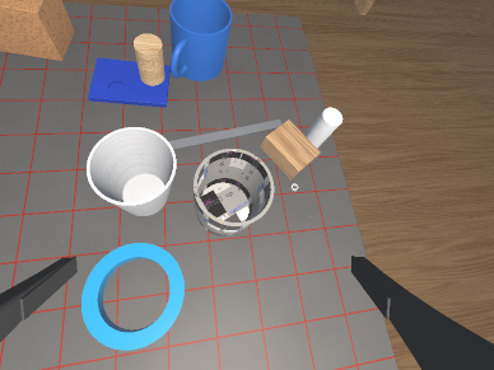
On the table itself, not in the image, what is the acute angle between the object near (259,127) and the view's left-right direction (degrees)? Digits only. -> 19
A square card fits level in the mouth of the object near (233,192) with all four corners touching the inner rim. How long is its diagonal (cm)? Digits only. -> 8.1
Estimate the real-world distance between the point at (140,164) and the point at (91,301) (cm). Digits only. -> 16.2
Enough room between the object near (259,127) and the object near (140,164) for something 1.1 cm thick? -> yes
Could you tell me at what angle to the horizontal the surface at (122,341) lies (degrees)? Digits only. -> 0
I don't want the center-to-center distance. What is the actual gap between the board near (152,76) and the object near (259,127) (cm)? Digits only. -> 5.9
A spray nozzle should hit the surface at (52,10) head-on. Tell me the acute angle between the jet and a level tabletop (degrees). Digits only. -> 0
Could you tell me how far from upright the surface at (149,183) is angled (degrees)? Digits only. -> 90
